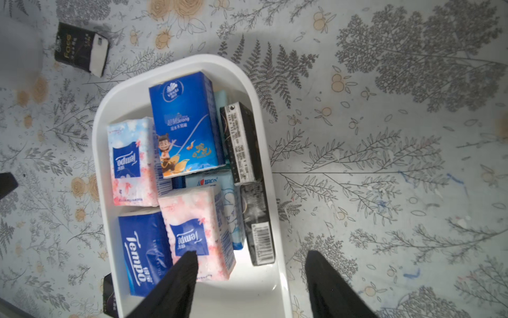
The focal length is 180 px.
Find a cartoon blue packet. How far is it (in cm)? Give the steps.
Location: (182, 98)
Edges: (178, 78), (194, 172)
Size in the image = sqrt((194 - 178)^2 + (172 - 78)^2) = 95 px
True size ≈ 7.3 cm
Depth = focal length * true size / size in the image = 180 * 7.3 / 95 = 13.8 cm
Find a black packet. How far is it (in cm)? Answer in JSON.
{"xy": [82, 48], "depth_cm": 22.2}
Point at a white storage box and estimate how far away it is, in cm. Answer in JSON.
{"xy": [254, 293], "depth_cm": 20.2}
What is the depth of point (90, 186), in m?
0.258
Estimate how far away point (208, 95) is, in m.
0.145
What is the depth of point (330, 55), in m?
0.172
